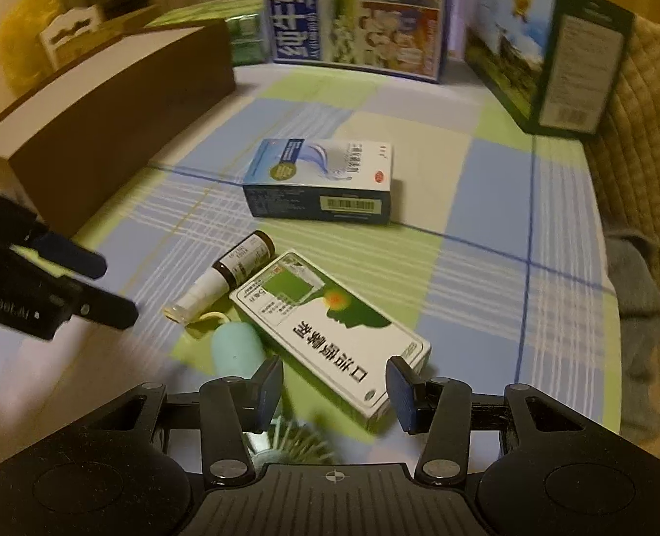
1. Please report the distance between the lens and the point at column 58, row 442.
approx. 0.052 m
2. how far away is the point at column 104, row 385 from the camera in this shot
approx. 0.217 m
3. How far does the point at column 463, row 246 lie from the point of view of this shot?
approx. 0.282 m
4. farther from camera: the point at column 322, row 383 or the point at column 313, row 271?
the point at column 313, row 271
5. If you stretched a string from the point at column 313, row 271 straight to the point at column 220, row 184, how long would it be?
approx. 0.174 m
